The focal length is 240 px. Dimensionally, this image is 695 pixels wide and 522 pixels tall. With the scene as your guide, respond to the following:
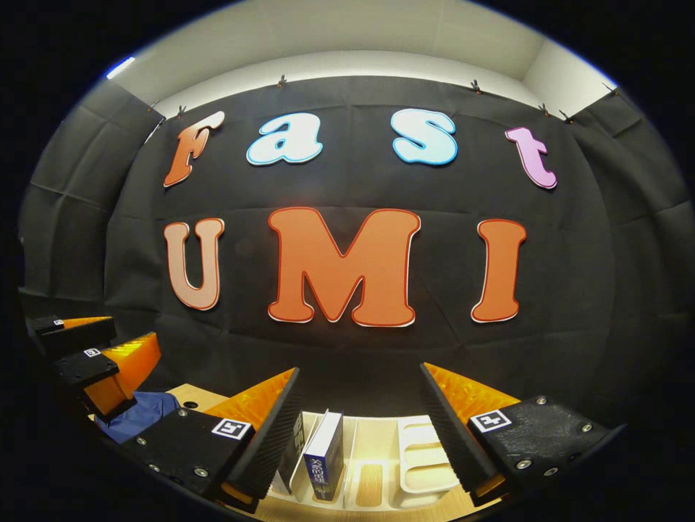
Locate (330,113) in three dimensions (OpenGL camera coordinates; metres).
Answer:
(-0.052, 0.488, -0.545)

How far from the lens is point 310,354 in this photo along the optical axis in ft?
1.751

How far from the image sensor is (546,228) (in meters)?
0.473

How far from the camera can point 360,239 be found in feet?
1.661

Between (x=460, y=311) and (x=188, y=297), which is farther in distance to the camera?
(x=188, y=297)

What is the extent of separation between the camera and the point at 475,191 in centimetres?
49.5

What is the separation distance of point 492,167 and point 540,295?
16.80 inches

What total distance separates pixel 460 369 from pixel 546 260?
1.381 ft

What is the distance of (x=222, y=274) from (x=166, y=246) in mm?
276

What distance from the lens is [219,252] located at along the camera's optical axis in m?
0.560

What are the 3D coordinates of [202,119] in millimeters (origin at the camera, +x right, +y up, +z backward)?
(-547, 605, -578)

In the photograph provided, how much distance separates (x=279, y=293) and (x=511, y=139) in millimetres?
861

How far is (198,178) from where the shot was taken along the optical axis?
0.567 m

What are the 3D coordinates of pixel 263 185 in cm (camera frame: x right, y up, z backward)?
(-21.7, 22.1, -54.6)

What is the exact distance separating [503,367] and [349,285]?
1.726 feet

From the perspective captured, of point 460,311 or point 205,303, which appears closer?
point 460,311

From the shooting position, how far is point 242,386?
0.584m

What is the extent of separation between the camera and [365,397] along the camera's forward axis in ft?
1.761

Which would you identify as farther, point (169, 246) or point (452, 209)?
point (169, 246)

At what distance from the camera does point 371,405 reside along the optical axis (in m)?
0.540

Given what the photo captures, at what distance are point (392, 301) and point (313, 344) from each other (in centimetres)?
22.8
